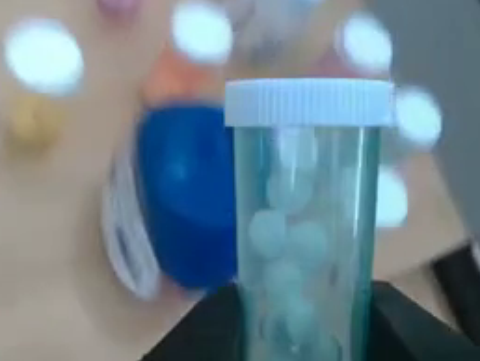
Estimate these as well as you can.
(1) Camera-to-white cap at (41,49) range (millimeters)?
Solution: 217 millimeters.
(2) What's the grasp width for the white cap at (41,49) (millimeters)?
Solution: 26 millimeters.
